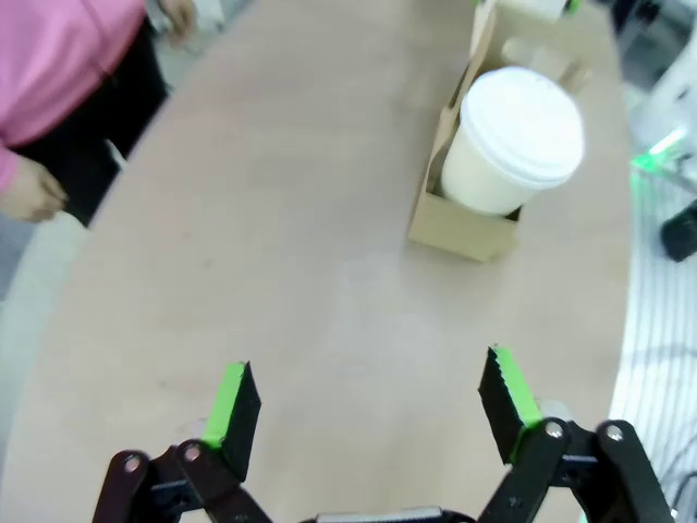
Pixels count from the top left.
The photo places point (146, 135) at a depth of 44.1 centimetres.
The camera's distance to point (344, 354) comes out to 35.5 centimetres.
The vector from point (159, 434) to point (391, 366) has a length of 23.2 centimetres.
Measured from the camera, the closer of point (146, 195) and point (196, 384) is point (196, 384).
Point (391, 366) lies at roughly 35.1 centimetres from the camera.
